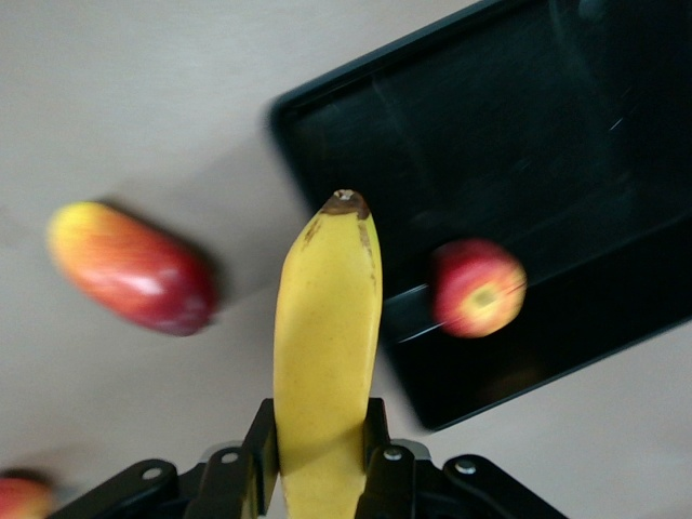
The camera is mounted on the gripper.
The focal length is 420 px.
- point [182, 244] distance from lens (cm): 32.1
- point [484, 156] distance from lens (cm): 32.5
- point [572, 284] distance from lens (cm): 36.1
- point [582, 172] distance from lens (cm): 34.0
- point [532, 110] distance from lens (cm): 31.6
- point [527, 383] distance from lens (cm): 30.2
